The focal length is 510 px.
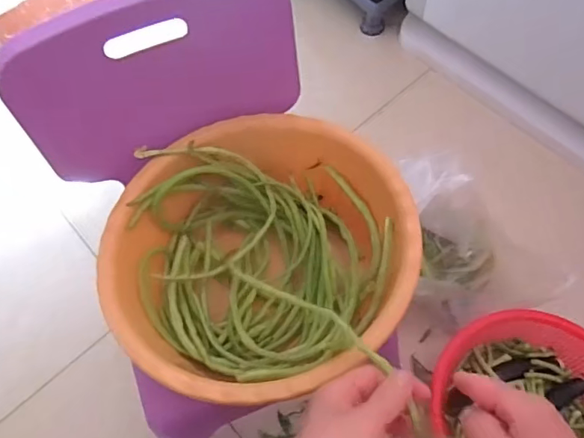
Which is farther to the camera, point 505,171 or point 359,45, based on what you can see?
point 359,45

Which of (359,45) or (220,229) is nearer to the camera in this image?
(220,229)

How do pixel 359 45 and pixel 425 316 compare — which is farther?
pixel 359 45

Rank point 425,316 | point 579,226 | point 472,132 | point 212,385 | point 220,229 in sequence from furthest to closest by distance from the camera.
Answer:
point 472,132 → point 579,226 → point 425,316 → point 220,229 → point 212,385

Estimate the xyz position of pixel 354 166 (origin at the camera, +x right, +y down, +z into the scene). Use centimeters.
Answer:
(6.5, -5.6, 53.9)

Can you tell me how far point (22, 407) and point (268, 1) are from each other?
0.729 metres

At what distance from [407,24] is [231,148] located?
24.70 inches

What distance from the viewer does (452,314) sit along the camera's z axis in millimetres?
774

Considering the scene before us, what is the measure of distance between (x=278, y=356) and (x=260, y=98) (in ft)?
0.918

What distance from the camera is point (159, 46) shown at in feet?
1.616

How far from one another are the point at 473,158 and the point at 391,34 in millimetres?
308

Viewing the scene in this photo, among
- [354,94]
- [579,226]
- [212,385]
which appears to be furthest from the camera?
[354,94]

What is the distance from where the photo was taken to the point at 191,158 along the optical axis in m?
0.554

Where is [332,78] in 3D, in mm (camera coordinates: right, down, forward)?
(96, -334, 1211)

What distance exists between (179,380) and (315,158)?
28.0 centimetres

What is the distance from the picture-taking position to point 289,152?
573 millimetres

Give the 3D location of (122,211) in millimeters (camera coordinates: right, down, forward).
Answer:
(-177, -7, 521)

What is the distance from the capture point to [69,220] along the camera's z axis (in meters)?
0.906

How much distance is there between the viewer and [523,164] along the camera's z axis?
0.980 meters

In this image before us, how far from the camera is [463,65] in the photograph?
1005 millimetres

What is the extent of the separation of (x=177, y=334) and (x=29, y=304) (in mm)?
498

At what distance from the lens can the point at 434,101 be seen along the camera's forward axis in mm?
1040

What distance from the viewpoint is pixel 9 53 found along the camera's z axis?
0.421 meters
